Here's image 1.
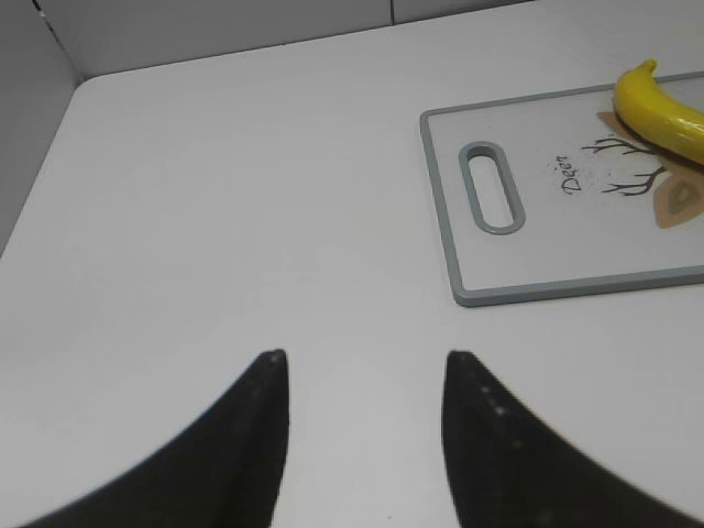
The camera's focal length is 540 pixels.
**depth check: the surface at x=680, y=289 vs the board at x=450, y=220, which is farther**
board at x=450, y=220

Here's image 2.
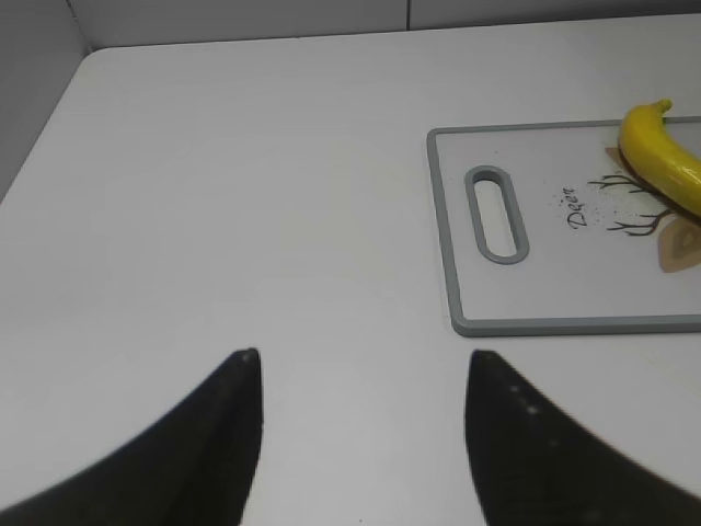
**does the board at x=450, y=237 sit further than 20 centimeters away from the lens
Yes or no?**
Yes

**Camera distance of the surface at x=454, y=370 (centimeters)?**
37

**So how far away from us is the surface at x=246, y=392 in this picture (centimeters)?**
10

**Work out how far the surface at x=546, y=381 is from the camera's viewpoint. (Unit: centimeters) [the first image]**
35

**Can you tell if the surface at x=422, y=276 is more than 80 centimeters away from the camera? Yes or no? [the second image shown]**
No

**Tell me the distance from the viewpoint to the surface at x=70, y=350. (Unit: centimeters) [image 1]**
42

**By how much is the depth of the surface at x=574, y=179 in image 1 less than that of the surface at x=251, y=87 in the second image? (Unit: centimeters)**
16

